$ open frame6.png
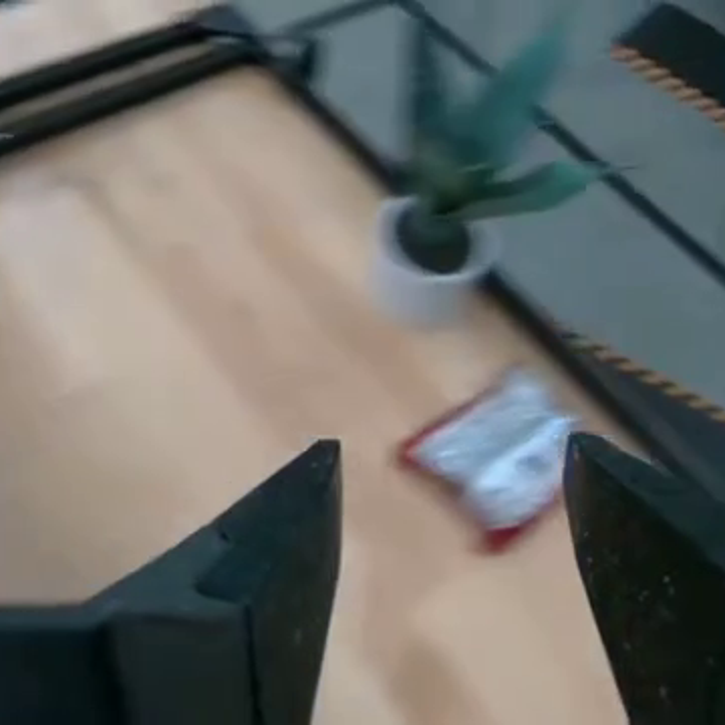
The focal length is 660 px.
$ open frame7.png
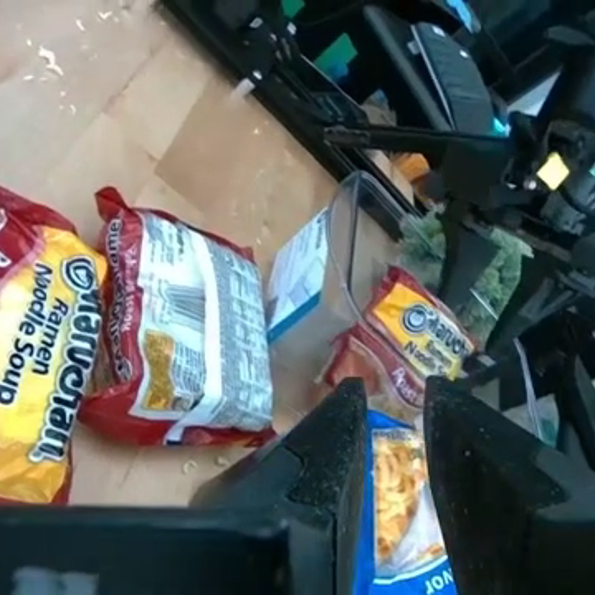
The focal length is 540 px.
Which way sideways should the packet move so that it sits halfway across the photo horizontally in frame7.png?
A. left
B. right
B
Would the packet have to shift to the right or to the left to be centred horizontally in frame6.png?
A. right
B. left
B
